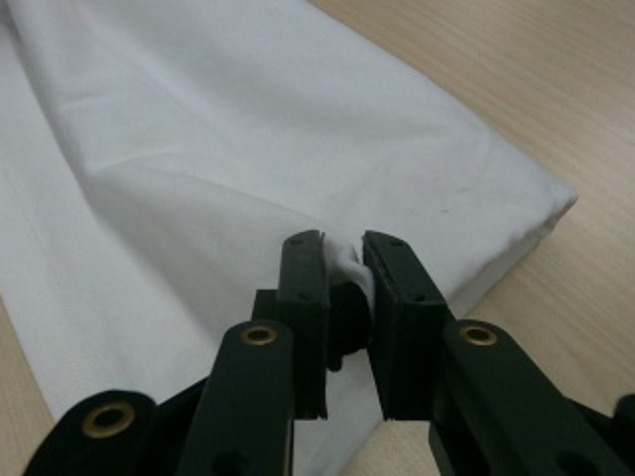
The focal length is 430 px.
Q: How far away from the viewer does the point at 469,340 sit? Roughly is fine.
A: Approximately 3 inches
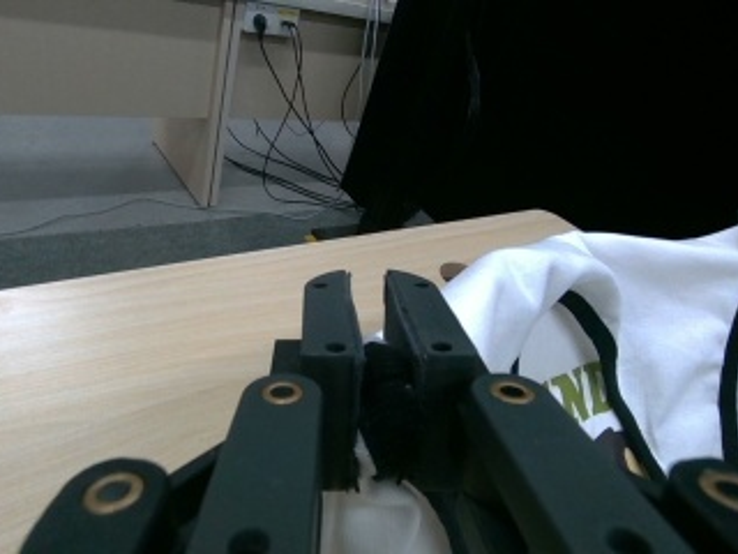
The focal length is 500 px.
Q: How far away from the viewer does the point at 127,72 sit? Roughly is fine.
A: Approximately 50 inches
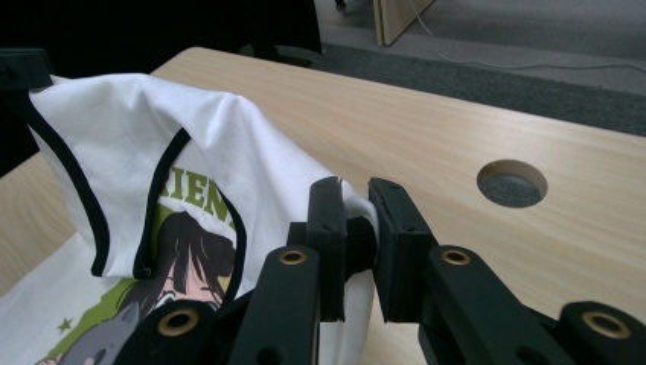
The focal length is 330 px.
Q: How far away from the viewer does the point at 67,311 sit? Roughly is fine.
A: Approximately 11 inches
